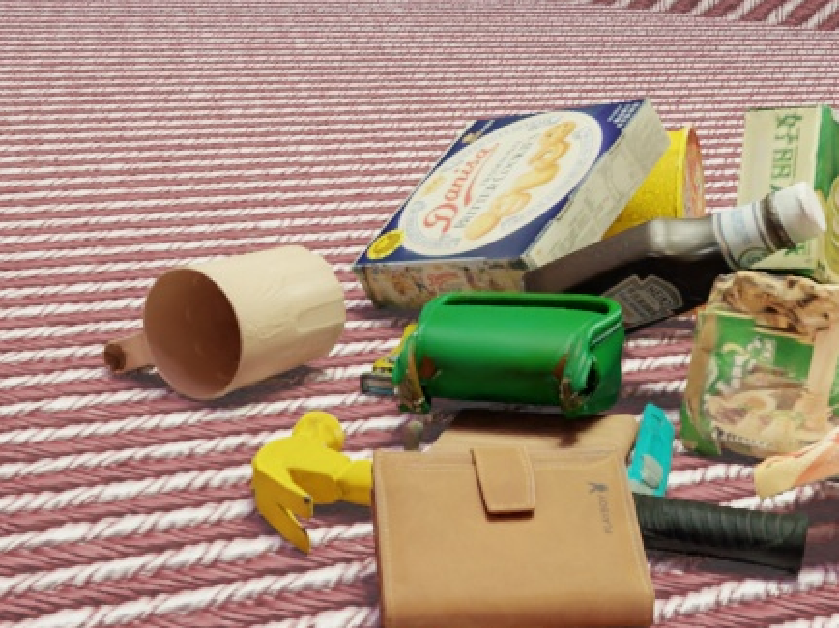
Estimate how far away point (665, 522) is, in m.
0.927
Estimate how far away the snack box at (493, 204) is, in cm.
128.4
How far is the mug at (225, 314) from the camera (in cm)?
114.0
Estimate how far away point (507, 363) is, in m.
1.045
